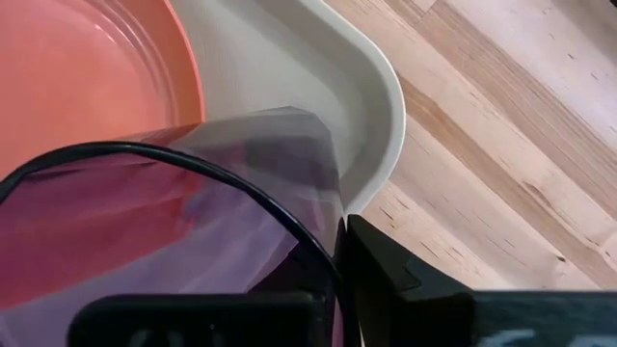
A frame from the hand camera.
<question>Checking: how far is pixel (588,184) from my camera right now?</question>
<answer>230 millimeters.</answer>
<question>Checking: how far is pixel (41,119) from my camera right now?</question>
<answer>208 millimeters.</answer>
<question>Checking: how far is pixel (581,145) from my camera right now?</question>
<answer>224 millimeters.</answer>
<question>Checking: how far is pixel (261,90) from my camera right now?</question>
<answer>214 millimeters.</answer>
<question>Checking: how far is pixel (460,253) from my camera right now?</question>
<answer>239 millimeters.</answer>
